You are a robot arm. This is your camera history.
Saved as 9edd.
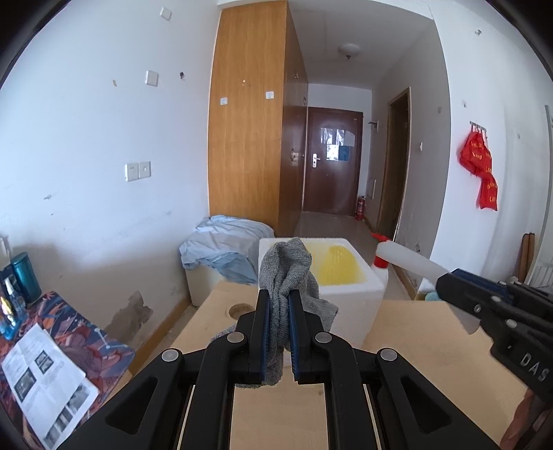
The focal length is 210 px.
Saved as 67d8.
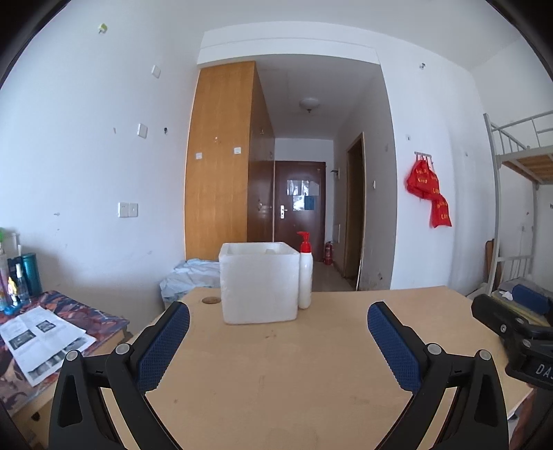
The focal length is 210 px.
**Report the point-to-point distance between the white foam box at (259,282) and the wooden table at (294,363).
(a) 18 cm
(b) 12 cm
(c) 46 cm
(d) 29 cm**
a

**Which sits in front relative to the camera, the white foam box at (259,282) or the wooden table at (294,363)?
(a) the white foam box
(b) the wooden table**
b

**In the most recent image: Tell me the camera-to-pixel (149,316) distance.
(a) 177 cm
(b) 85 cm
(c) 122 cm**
c

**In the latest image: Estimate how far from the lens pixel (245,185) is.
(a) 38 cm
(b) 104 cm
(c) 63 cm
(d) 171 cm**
d

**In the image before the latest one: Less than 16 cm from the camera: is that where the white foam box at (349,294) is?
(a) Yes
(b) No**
b

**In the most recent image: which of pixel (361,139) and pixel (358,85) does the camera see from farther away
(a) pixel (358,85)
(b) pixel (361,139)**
b

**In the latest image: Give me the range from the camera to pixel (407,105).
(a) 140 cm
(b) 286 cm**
a

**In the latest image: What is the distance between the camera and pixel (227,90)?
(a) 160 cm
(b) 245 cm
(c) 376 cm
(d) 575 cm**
a

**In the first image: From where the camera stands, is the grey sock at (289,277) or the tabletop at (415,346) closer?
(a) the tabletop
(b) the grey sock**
b

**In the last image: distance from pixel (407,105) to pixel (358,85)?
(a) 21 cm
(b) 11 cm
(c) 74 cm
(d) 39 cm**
c

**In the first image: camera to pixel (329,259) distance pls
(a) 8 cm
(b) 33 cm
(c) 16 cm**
b

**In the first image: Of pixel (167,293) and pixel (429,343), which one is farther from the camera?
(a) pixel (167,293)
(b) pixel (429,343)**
a

